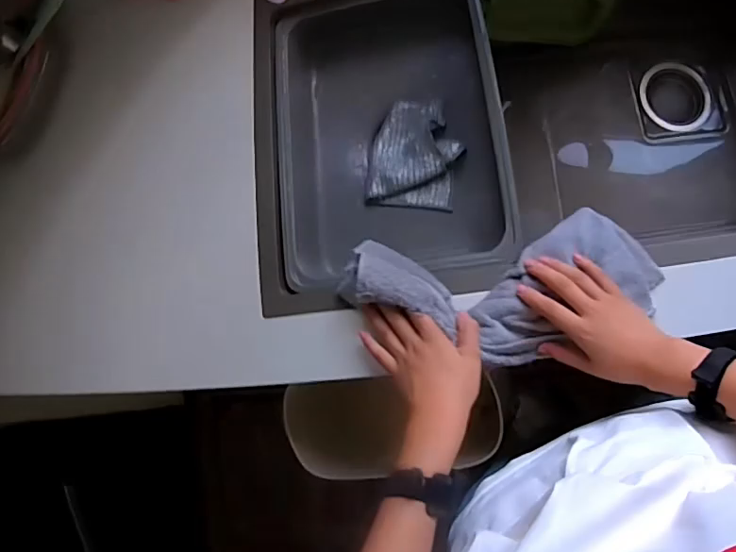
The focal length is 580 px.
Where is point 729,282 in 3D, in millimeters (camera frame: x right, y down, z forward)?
(346, 6, 482)

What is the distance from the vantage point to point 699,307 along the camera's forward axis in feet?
1.590

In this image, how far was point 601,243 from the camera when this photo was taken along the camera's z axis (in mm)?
515

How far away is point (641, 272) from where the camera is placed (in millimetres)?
499

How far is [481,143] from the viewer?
641mm

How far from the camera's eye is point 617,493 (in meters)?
0.302

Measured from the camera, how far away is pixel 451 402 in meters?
0.482

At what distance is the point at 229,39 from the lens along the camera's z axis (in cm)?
67.5

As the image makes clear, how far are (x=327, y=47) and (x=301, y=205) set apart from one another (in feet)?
0.760

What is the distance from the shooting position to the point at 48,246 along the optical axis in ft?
2.398

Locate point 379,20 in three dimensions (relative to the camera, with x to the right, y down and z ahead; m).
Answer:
(0.012, -0.333, 0.710)

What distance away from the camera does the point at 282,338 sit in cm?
59.8

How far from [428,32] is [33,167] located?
592mm

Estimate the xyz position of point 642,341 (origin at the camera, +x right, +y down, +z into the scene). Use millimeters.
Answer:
(230, 55, 450)

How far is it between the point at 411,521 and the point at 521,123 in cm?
52.5

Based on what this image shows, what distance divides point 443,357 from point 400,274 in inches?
3.60
